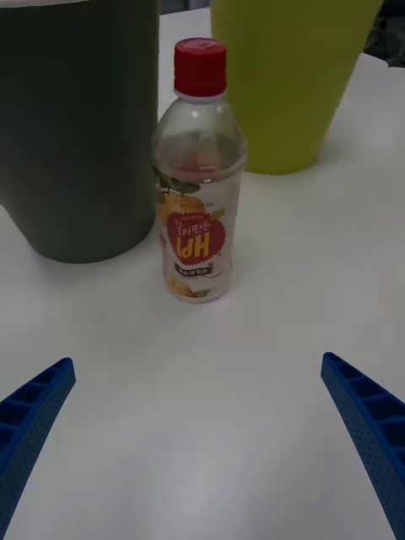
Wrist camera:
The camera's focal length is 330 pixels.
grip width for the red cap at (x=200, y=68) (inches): 1.2
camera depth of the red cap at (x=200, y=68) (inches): 7.2
